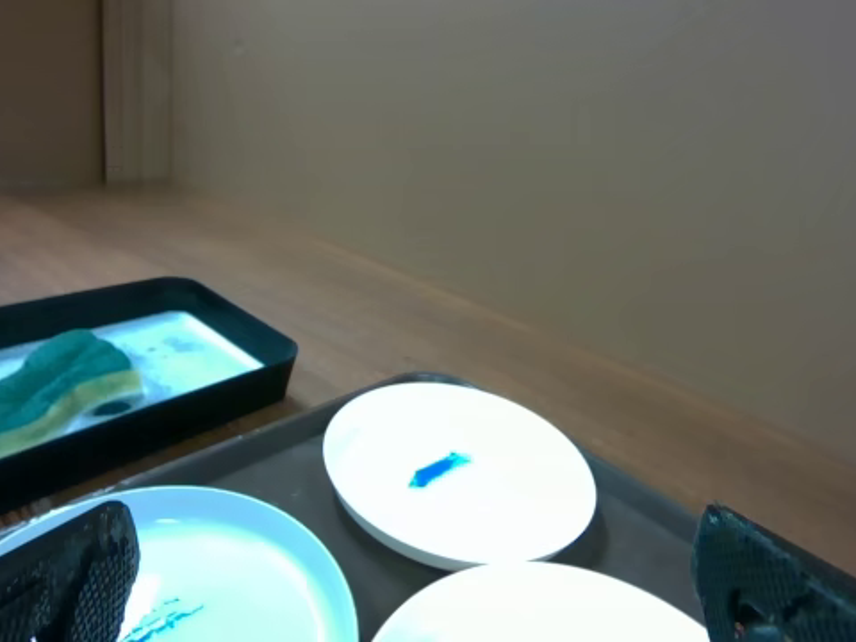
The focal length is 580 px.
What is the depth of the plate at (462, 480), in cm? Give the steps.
Actual size ~ 17.7 cm
Opposite edges: (330, 477), (591, 477)
Apparent size = 591 - 330 = 261 px
Depth = focal length * actual size / apparent size = 580 * 17.7 / 261 = 39.3 cm
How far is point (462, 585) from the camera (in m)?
0.299
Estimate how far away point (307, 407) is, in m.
0.457
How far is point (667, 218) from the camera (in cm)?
57.7
